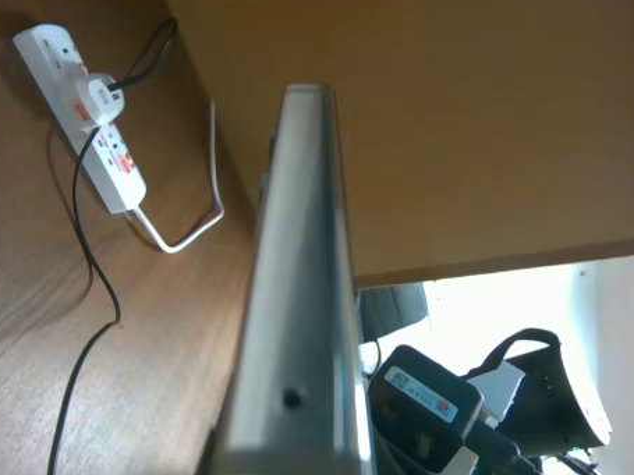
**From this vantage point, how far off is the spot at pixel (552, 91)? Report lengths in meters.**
0.743m.

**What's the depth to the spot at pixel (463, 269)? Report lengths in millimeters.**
940mm.

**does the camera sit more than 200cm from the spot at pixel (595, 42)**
No.

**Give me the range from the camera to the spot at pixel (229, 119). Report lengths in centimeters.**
87.9cm.

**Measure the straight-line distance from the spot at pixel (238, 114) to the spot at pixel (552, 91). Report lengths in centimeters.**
55.3cm.

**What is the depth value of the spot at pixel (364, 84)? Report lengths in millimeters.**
798mm.

